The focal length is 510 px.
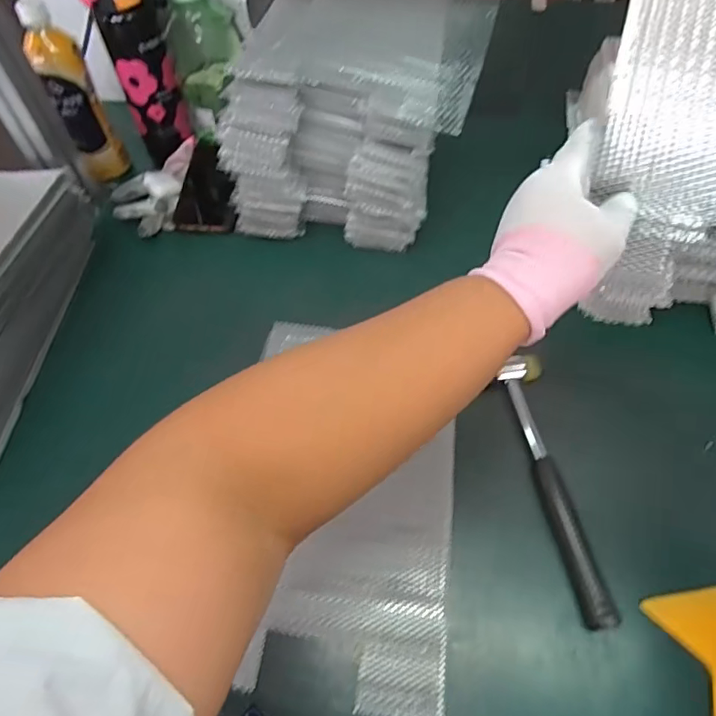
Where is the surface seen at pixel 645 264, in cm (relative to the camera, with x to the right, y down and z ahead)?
(27.9, -9.2, 50.0)

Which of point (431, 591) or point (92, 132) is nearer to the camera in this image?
point (431, 591)

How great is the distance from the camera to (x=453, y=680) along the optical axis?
38.8 cm

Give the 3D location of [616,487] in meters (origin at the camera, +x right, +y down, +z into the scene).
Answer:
(0.256, 0.128, 0.519)

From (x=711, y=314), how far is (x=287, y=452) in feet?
1.718

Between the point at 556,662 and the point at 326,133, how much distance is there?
1.677 ft

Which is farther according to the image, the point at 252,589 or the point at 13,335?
the point at 13,335

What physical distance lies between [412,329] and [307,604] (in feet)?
0.850

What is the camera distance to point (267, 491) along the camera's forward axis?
0.232 metres

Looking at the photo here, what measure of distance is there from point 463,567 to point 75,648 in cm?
33.2

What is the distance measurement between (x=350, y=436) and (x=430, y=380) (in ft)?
0.181

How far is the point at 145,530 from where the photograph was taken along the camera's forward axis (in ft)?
0.669

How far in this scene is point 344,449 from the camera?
262 millimetres

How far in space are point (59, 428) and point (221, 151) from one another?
1.129ft

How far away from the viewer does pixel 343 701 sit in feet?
1.249

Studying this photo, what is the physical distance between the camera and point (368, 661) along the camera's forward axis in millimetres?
392

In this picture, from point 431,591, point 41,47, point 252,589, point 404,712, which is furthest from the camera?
point 41,47

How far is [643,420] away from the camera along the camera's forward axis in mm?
522

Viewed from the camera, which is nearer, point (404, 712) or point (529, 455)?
point (404, 712)

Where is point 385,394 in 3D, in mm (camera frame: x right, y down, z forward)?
(14, 19, 273)

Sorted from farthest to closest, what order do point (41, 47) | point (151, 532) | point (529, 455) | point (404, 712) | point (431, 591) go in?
1. point (41, 47)
2. point (529, 455)
3. point (431, 591)
4. point (404, 712)
5. point (151, 532)

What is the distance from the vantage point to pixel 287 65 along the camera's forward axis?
0.478m

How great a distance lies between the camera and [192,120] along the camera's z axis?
2.352 ft
